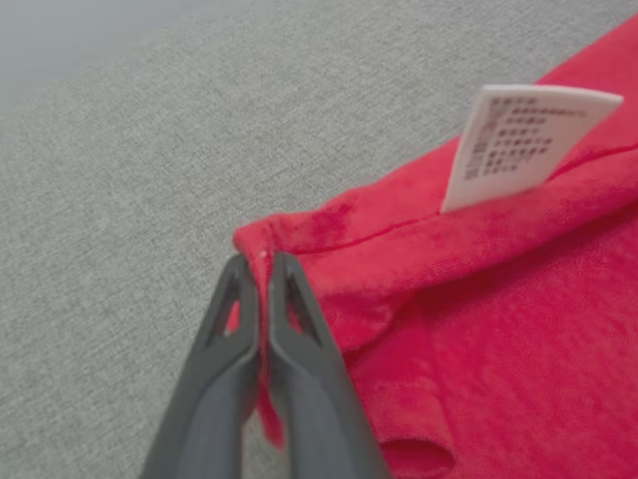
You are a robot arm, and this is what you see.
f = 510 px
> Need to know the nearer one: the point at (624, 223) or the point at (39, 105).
point at (624, 223)
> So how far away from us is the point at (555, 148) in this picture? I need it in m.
0.111
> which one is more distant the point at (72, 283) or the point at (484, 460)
point at (72, 283)
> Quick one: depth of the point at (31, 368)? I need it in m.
0.146
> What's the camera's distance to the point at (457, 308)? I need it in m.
0.135
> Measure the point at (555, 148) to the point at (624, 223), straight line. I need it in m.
0.050
